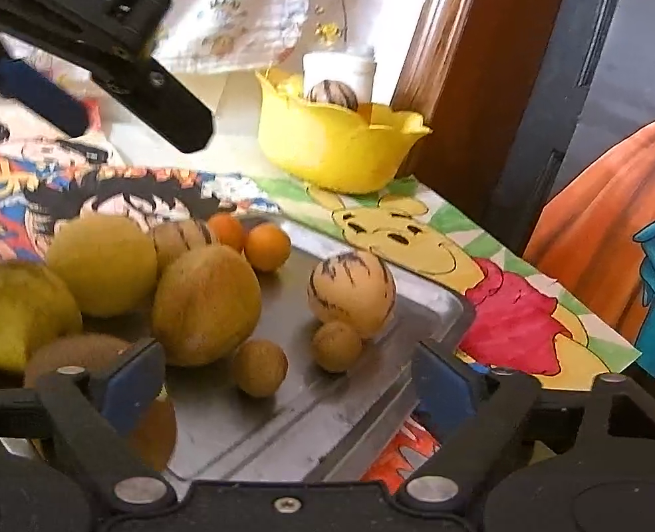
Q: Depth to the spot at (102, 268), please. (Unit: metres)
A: 0.224 metres.
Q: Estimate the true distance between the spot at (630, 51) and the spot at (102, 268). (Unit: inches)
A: 28.6 inches.
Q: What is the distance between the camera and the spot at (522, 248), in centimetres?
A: 76.0 centimetres.
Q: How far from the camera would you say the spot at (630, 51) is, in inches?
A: 22.7 inches.
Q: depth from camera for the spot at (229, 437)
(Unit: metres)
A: 0.208 metres.
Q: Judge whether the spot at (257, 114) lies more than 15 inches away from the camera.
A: Yes.
